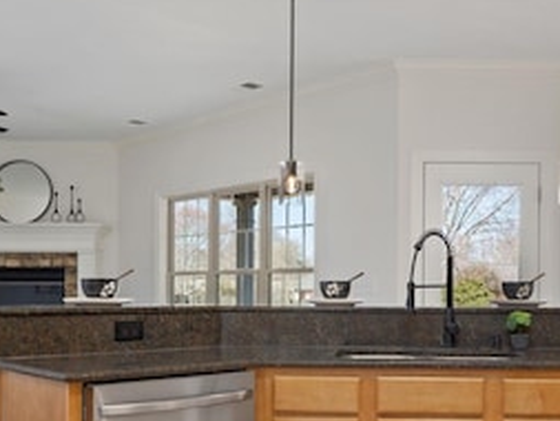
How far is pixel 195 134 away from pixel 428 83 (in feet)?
9.39

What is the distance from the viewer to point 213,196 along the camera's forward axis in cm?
750

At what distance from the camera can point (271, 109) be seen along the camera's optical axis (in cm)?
673

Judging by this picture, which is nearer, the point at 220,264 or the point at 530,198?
the point at 530,198

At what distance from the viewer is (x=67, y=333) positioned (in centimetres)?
314

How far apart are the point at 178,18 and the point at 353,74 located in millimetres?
1489

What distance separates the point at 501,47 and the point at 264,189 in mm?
2612

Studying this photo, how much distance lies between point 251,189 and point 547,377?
455 centimetres

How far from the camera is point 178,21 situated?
4.87 m

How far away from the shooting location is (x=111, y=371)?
8.45 ft

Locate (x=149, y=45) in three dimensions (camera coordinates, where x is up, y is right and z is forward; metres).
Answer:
(1.06, -0.83, 5.38)

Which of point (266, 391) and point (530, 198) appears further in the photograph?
point (530, 198)

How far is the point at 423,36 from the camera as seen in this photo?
4.90m

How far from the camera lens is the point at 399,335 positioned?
3468mm

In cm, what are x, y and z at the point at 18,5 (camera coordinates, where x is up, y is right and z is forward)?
(112, -143, 468)

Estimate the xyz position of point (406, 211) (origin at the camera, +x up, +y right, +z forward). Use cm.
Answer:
(-1, 89, 538)

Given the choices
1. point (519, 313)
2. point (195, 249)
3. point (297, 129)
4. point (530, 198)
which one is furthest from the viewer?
point (195, 249)

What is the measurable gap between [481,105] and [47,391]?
3792mm

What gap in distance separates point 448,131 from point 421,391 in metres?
2.92

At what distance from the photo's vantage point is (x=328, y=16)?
4.64 metres

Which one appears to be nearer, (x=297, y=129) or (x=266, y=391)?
(x=266, y=391)

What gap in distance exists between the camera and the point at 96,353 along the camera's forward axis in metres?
3.17

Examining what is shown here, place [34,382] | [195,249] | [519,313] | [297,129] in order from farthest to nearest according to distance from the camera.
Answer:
[195,249] > [297,129] > [519,313] > [34,382]
